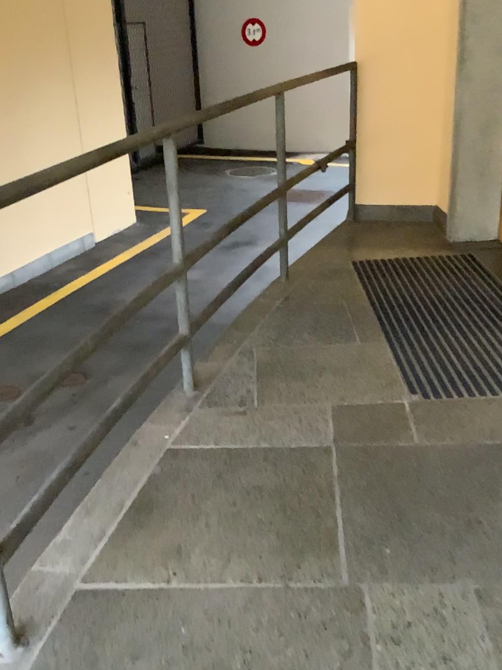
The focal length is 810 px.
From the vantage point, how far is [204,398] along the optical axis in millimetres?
2881

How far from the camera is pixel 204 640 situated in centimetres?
173

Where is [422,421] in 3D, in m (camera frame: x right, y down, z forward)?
(0.55, 0.28, 2.62)

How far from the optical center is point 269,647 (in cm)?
169

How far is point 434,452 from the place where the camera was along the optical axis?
2.46m

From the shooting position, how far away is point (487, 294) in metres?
3.78

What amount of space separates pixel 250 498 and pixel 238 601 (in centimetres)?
45

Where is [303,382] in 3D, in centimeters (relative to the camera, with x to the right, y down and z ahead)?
(19, 18, 296)

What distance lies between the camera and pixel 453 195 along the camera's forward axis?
4603mm

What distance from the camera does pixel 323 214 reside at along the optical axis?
15.1ft

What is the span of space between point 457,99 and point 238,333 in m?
2.03

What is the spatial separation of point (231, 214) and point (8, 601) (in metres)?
1.97

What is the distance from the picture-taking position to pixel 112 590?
190 centimetres

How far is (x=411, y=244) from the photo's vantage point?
465 cm

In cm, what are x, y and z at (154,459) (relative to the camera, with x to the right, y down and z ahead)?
(-30, 38, 249)

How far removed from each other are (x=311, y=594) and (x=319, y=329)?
174cm
